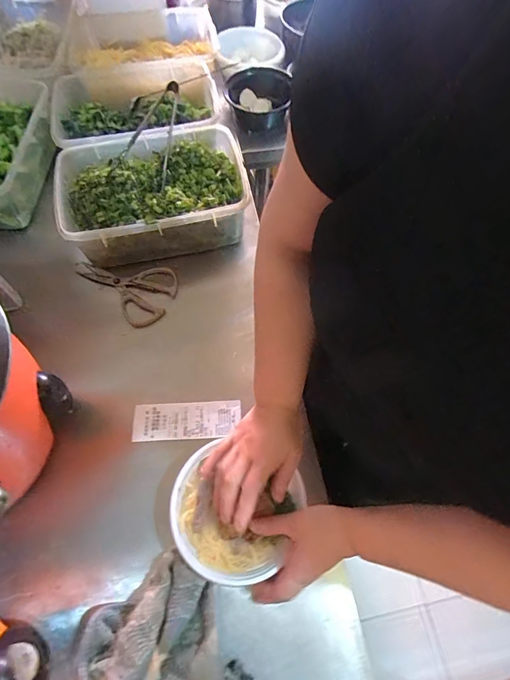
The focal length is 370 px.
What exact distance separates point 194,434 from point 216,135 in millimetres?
521

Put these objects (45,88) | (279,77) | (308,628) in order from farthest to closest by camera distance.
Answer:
(279,77) > (45,88) > (308,628)

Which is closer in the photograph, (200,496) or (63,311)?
(200,496)

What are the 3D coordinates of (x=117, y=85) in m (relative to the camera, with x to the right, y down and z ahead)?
(-0.299, -0.554, 0.800)

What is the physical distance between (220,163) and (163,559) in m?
0.61

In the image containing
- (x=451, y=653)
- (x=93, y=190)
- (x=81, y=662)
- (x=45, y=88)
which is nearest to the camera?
(x=81, y=662)

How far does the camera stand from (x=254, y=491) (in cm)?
40.8

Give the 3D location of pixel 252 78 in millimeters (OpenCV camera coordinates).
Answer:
(-5, -617, 867)

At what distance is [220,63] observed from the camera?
0.81m

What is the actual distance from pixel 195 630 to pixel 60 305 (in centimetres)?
53.1

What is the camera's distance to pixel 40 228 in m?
0.70

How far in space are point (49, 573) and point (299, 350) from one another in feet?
1.37

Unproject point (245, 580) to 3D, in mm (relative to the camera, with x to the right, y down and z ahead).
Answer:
(-11, 276, 421)

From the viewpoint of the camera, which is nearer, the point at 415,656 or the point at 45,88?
the point at 45,88

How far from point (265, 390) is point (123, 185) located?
0.41 metres

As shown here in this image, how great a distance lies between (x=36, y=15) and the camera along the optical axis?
88.5 cm

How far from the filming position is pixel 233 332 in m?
0.60

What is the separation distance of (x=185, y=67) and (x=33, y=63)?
45.4cm

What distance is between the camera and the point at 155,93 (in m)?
0.76

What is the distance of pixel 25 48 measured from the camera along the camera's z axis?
0.92 m

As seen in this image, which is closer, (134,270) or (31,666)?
(31,666)

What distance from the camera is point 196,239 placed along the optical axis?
0.63 metres

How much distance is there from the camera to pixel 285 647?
0.46 meters
